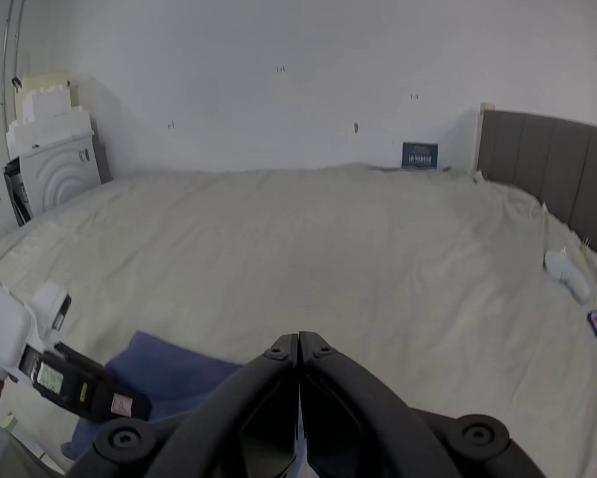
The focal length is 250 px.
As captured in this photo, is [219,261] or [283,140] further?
[283,140]

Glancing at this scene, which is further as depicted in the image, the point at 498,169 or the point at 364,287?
the point at 498,169

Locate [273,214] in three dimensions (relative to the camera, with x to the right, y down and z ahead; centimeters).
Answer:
(-6.1, -6.0, 60.9)

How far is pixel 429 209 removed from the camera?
577mm

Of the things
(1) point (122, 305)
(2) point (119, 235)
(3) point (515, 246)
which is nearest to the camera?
(1) point (122, 305)

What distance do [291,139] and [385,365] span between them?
106.8 centimetres

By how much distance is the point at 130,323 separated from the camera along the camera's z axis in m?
0.310

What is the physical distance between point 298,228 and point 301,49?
2.945 ft

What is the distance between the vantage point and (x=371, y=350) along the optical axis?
0.275 meters

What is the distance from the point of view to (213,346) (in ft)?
0.947

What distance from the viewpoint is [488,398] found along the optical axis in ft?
0.608

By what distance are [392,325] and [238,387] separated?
0.282 m

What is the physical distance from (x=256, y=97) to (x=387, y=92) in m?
0.608

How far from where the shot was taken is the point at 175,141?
3.965ft

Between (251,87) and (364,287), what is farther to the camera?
(251,87)

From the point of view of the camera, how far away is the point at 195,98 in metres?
1.080

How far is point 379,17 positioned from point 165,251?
3.990 feet

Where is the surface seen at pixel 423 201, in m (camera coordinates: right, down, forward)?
(0.338, -0.099, 0.619)

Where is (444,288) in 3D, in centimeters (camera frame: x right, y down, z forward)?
(22.4, 7.9, 34.0)

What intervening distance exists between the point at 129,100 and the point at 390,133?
4.886 ft

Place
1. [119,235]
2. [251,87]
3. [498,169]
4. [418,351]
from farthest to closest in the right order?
[251,87], [498,169], [119,235], [418,351]

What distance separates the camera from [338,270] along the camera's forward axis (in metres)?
0.406

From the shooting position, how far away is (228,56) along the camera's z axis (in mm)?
958
